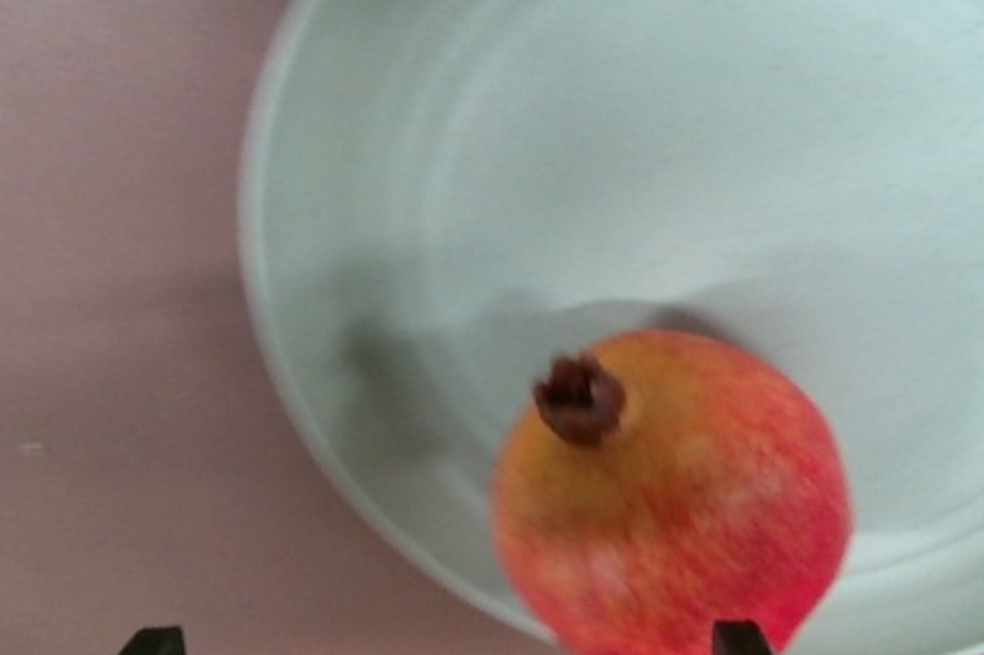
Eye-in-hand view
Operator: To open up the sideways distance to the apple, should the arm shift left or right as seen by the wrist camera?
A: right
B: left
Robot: B
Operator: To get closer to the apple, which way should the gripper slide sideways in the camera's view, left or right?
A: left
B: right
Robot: B
